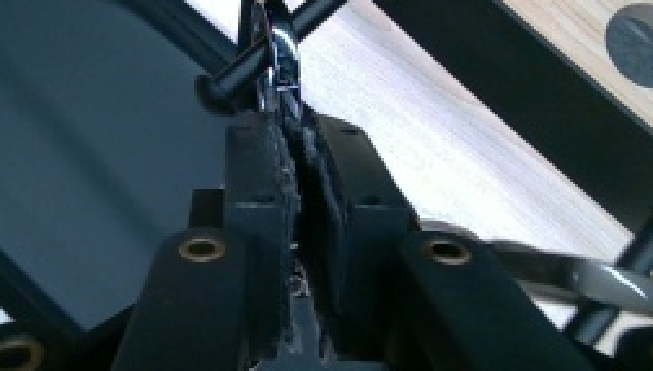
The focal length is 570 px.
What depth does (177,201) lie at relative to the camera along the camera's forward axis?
268 mm

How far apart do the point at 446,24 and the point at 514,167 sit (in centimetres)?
21.6

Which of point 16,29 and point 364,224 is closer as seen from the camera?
point 364,224

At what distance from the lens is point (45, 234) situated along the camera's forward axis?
0.26m

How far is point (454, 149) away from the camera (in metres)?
0.30

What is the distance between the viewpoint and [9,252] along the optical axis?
0.25 m

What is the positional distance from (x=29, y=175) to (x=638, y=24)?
0.33m

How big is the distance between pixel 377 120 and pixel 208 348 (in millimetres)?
247

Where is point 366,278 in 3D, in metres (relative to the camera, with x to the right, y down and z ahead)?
(0.005, 0.013, 0.082)

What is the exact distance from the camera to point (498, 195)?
0.30m

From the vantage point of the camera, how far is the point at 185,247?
0.07 meters

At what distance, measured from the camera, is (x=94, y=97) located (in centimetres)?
26.6

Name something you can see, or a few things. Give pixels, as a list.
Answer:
- small silver metal ring [275,47]

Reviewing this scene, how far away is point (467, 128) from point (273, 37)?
0.23m

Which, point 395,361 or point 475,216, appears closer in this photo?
point 395,361

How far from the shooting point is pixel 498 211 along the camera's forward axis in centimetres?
30.2

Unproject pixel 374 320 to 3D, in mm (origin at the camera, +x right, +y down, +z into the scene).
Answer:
(6, 19, 84)

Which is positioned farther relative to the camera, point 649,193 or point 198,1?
point 198,1
